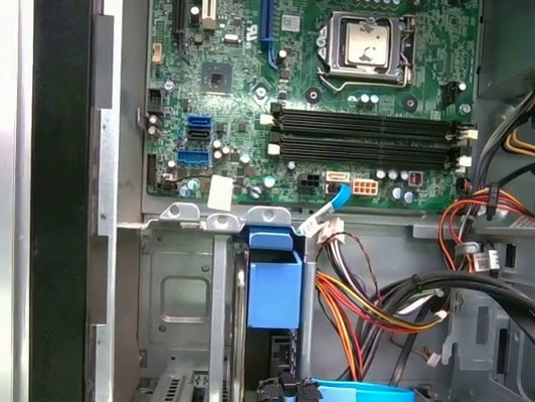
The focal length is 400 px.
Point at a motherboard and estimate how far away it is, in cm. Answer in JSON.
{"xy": [291, 100], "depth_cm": 29.6}
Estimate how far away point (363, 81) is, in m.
0.30
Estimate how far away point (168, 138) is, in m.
0.29
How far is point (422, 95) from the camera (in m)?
0.30
